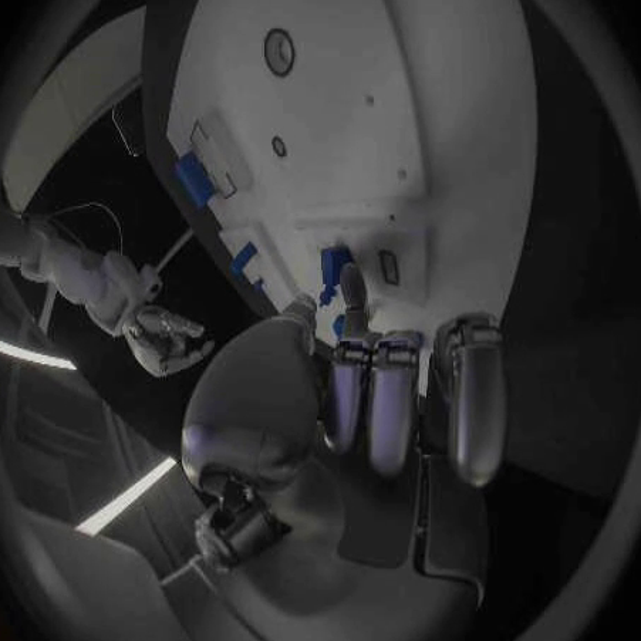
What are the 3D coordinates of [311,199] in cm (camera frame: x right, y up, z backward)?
(-0.6, 6.8, -12.7)

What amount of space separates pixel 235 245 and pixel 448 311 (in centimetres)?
29.4

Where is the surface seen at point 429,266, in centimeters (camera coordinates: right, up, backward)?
(6.9, 2.7, -10.9)

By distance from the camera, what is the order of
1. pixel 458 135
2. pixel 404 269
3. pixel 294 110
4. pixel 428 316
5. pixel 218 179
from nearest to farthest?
pixel 458 135, pixel 294 110, pixel 404 269, pixel 428 316, pixel 218 179

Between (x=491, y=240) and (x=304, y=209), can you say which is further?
(x=304, y=209)

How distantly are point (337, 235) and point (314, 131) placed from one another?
0.201 feet

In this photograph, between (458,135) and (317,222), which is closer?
(458,135)

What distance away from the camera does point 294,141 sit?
9.8 cm

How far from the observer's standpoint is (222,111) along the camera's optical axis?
116mm

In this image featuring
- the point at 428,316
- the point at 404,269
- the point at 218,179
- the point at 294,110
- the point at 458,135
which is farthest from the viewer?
the point at 218,179

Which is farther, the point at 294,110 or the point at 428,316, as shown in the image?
the point at 428,316

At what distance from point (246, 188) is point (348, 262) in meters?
0.122

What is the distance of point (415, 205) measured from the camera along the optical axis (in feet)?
0.294

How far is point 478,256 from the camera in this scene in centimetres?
8.1

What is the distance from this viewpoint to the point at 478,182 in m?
0.059

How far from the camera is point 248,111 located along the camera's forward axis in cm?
10.3

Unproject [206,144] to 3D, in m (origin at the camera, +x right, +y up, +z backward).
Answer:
(-0.103, 0.127, -0.130)

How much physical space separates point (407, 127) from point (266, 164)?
120 millimetres

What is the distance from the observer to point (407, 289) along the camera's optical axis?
0.411 feet

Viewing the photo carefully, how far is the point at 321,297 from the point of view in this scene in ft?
0.685

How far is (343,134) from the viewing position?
79 mm

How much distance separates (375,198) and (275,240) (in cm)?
15.2

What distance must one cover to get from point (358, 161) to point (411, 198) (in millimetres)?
32
